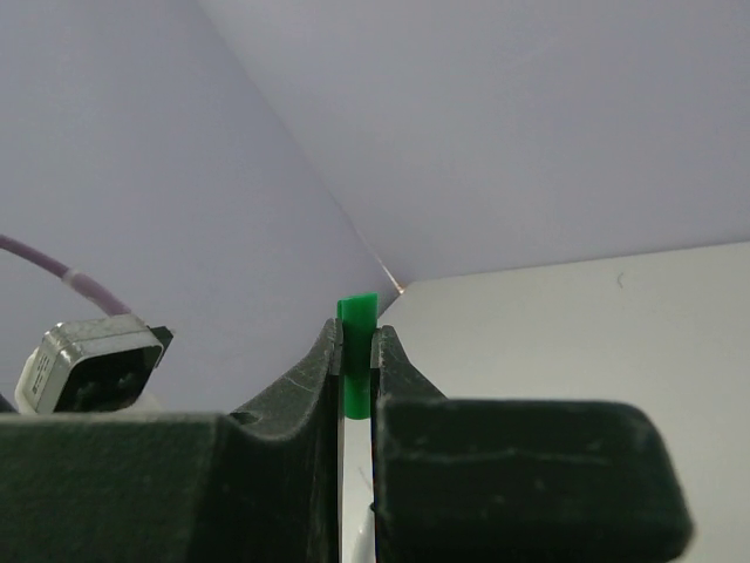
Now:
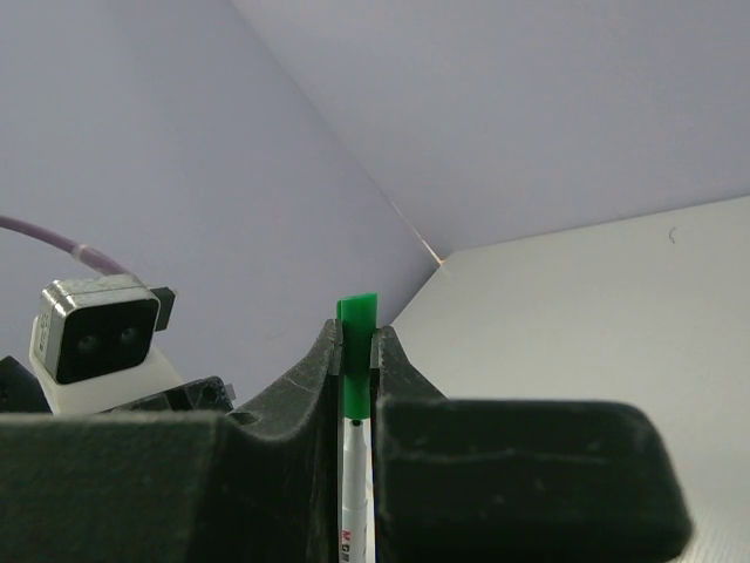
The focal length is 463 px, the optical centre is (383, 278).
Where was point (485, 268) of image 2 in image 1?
[445, 299]
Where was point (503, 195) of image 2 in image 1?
[465, 230]
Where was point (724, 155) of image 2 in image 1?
[667, 209]
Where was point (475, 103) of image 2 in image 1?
[443, 142]
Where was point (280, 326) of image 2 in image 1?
[237, 348]
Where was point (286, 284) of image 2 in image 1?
[246, 305]
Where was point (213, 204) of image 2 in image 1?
[176, 220]
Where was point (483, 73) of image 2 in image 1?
[453, 115]
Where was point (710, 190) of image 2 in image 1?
[654, 240]
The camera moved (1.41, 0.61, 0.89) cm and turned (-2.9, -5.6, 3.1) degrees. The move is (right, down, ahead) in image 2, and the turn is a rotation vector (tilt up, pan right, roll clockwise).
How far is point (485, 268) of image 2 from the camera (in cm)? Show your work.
Same point in image 1: (445, 299)
Lens distortion: small
Corrected for the turn = (445, 299) rotated by (2.9, 5.6, -3.1) degrees = (492, 271)
Parallax in x = 492 - 485 = 7 px, too small to triangulate
Depth: about 83.1 cm
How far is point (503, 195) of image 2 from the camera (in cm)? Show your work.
Same point in image 1: (465, 230)
Lens distortion: small
Corrected for the turn = (465, 230) rotated by (2.9, 5.6, -3.1) degrees = (510, 199)
Parallax in x = 510 - 503 = 7 px, too small to triangulate
Depth: about 78.6 cm
